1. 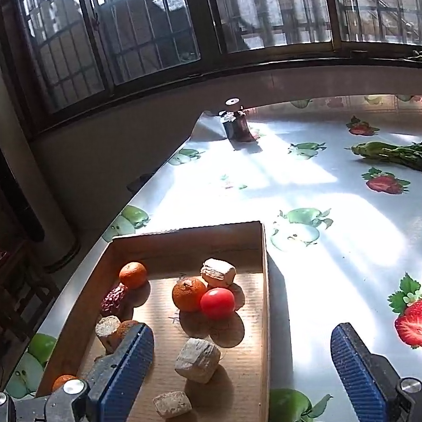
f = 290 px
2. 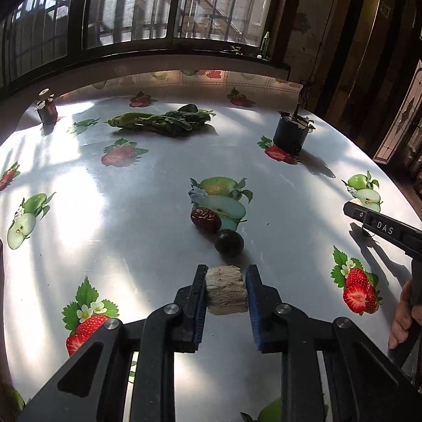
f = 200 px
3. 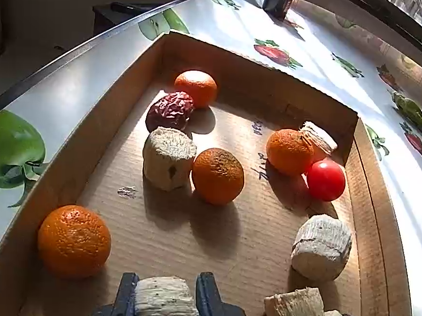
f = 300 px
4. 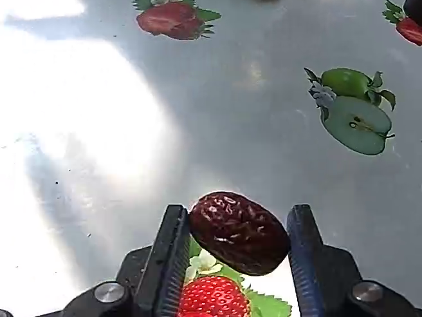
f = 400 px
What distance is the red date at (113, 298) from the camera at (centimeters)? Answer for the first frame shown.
about 28.6 centimeters
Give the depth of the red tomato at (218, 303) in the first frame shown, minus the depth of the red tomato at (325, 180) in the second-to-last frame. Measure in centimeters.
7.7 centimeters
